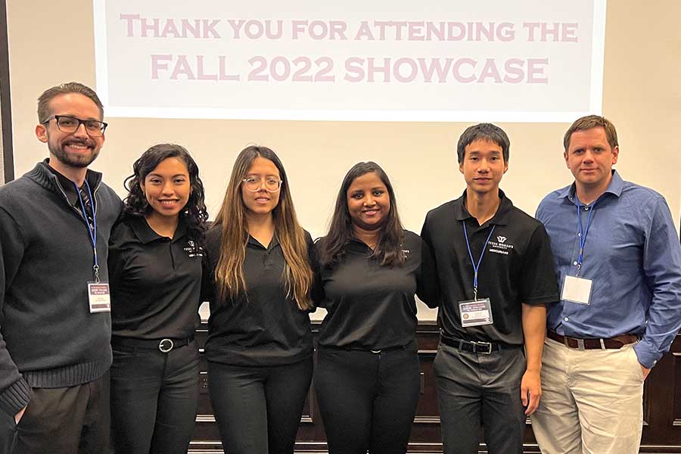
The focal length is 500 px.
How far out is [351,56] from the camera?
2.72 metres

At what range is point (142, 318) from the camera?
1.72 metres

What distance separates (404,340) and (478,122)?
1452 mm

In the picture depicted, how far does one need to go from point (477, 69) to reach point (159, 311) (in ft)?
6.75

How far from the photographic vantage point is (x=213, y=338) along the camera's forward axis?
1.85 m

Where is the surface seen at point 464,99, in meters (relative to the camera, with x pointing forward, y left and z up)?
(2.75, -0.69, 0.71)

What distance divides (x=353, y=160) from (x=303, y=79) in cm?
53

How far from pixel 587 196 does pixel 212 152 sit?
192 cm

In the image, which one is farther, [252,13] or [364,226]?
[252,13]

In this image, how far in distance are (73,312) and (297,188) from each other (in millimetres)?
1511

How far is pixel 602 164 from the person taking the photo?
184 cm

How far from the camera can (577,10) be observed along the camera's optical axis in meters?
2.69

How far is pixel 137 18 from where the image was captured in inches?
105

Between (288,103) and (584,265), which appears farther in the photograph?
(288,103)

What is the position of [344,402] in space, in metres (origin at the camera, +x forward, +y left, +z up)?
(1.84, -0.02, -0.65)

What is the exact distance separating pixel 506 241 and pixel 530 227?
116mm

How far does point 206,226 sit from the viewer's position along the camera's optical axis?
191 cm

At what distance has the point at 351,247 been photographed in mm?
1910

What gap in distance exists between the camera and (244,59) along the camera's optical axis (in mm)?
2699

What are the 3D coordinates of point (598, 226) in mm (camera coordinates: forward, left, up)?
(1875, -975, 1)

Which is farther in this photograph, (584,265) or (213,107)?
(213,107)
